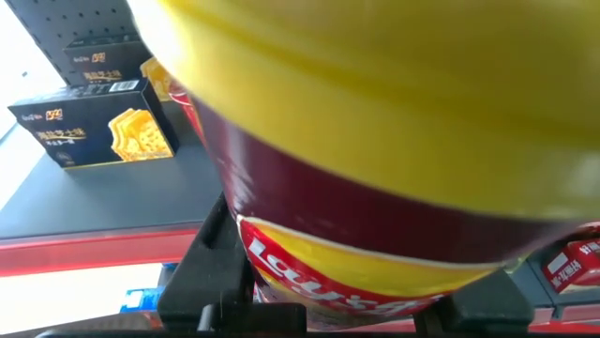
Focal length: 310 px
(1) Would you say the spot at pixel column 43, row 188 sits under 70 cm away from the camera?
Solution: Yes.
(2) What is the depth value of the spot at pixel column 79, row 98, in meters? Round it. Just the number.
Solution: 0.34
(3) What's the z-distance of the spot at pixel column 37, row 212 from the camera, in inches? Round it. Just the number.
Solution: 14
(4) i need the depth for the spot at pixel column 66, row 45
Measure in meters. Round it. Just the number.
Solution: 0.46
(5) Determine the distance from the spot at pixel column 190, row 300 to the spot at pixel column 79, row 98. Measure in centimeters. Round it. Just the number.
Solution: 37
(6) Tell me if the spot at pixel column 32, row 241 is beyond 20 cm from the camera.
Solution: Yes.
